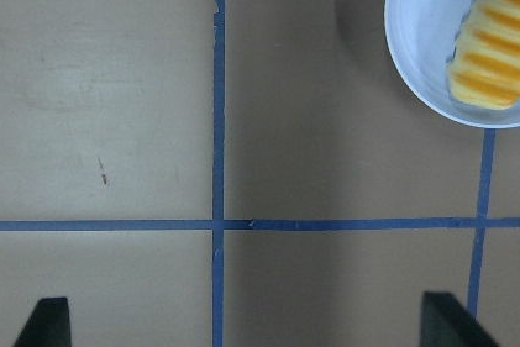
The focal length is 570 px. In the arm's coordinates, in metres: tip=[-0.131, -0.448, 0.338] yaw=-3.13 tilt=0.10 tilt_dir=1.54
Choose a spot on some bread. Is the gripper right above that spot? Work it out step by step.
Bread: pixel (514, 14)
Going straight down, the gripper lands at: (213, 87)
Offset right in the image ≈ 0.233 m
Offset up in the image ≈ 0.063 m
Image right, in the arm's axes = (cos(yaw), sin(yaw)) = (cos(-3.13), sin(-3.13)) = (-1.000, -0.012)
Image up, in the arm's axes = (-sin(yaw), cos(yaw)) = (0.012, -1.000)
Move = offset right · image right + offset up · image up = 0.233 · (-1.000, -0.012) + 0.063 · (0.012, -1.000) = (-0.232, -0.066) m
Goal = tip + move = (-0.131, -0.448) + (-0.232, -0.066) = (-0.363, -0.514) m
Distance to move = √((-0.232)² + (-0.066)²) = 0.241 m
Lined up (within 0.02 m)? 0.241 ≥ 0.02, so no
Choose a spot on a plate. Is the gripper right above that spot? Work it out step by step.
Plate: pixel (416, 0)
Going straight down, the gripper lands at: (213, 87)
Offset right in the image ≈ 0.171 m
Offset up in the image ≈ 0.073 m
Image right, in the arm's axes = (cos(yaw), sin(yaw)) = (cos(-3.13), sin(-3.13)) = (-1.000, -0.012)
Image up, in the arm's axes = (-sin(yaw), cos(yaw)) = (0.012, -1.000)
Move = offset right · image right + offset up · image up = 0.171 · (-1.000, -0.012) + 0.073 · (0.012, -1.000) = (-0.170, -0.075) m
Goal = tip + move = (-0.131, -0.448) + (-0.170, -0.075) = (-0.301, -0.523) m
Distance to move = √((-0.170)² + (-0.075)²) = 0.186 m
Lined up (within 0.02 m)? 0.186 ≥ 0.02, so no
